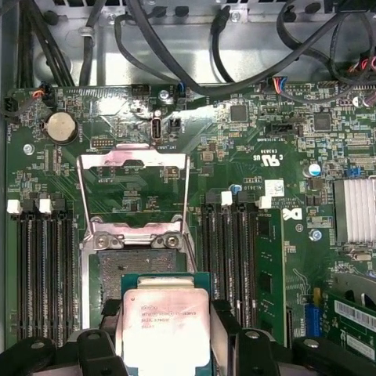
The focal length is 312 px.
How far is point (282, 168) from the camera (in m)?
0.21
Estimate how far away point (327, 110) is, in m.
0.22
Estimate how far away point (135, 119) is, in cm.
21.6
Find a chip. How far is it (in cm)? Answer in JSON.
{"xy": [163, 330], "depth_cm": 15.2}
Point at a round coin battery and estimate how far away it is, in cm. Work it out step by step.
Pixel: (61, 126)
Opposite edges: (49, 115), (73, 139)
Size in pixels = sqrt((73 - 49)^2 + (139 - 115)^2) = 34 px
Real size ≈ 2.4 cm
Distance from the camera = focal length * real size / size in pixels = 312 * 2.4 / 34 = 22.0 cm
